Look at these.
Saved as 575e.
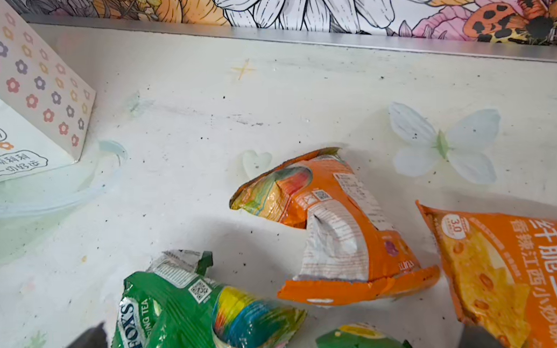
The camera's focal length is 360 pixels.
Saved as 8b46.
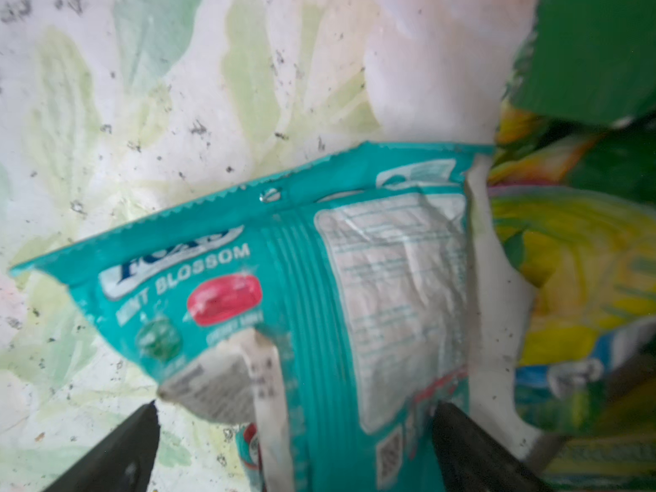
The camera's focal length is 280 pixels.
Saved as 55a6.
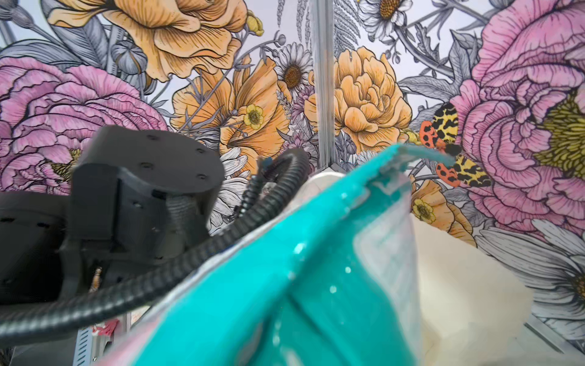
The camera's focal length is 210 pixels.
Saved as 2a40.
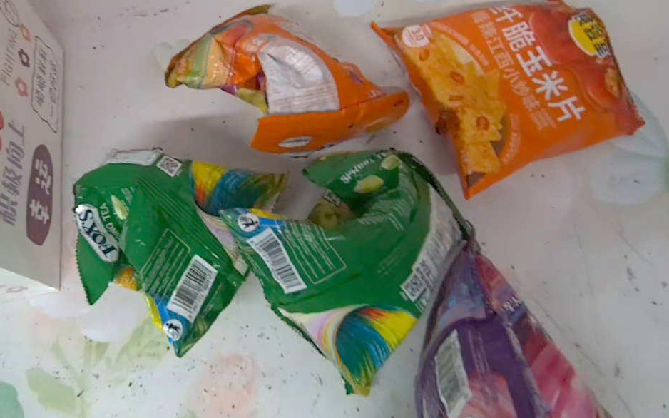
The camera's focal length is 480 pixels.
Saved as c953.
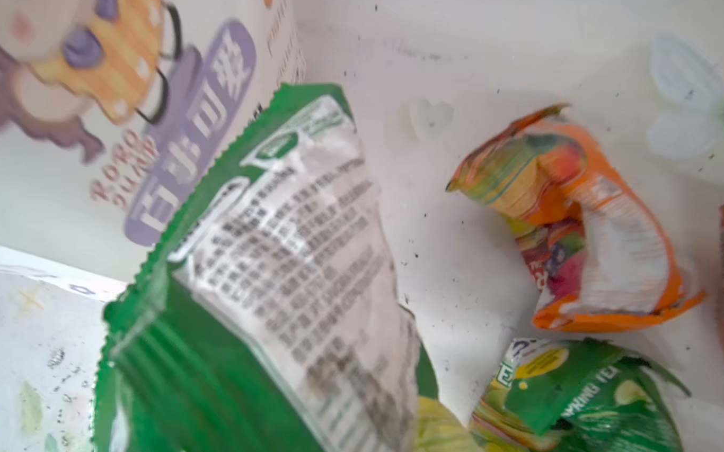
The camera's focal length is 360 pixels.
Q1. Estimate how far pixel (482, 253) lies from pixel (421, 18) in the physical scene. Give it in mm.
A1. 185 millimeters.

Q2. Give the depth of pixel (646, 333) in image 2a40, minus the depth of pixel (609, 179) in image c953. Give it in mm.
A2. 114 millimeters.

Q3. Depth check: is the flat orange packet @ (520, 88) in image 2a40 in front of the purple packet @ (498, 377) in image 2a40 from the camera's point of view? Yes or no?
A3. No.

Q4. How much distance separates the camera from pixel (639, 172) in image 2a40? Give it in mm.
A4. 343 millimeters.

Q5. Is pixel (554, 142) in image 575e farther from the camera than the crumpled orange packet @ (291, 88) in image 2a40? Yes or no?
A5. Yes.

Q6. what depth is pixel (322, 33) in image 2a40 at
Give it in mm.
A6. 388 millimeters.

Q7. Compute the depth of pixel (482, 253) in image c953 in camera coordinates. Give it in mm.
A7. 265 millimeters.

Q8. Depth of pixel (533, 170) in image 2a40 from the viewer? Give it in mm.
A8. 345 millimeters.

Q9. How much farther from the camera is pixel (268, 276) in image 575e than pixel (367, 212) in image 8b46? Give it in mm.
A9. 244 millimeters.

